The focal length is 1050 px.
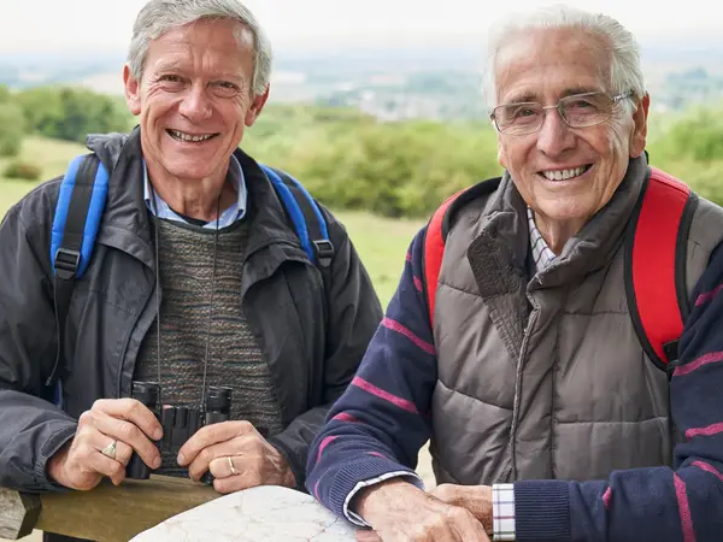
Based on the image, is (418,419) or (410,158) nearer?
(418,419)

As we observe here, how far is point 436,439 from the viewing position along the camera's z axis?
1.94 m

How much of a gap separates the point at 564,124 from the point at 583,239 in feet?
0.66

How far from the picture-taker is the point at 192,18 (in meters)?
2.20

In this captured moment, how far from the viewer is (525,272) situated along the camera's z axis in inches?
73.5

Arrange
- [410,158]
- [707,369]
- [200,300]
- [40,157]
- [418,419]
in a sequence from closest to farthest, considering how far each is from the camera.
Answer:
[707,369], [418,419], [200,300], [410,158], [40,157]

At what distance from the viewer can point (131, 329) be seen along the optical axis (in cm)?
220

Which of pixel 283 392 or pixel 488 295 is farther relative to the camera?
pixel 283 392

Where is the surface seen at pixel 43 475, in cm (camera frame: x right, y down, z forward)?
(-61, 39, 202)

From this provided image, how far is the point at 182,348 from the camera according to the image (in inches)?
89.6

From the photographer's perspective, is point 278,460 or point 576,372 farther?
point 278,460

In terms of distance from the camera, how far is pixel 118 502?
2.04 meters

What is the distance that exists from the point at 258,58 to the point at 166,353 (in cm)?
68

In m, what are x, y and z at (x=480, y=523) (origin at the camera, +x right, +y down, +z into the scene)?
(0.19, 0.39, 1.64)

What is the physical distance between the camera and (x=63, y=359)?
228 centimetres

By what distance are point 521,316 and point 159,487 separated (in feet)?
2.61

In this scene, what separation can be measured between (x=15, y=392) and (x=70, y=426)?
0.19m

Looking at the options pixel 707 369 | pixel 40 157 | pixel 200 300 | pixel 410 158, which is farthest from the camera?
pixel 40 157

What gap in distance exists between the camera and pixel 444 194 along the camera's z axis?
6790 mm

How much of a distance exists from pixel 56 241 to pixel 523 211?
98cm

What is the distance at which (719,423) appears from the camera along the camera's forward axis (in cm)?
160

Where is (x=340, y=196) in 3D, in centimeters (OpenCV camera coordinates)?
(-14, -48, 673)

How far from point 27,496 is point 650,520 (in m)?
1.21
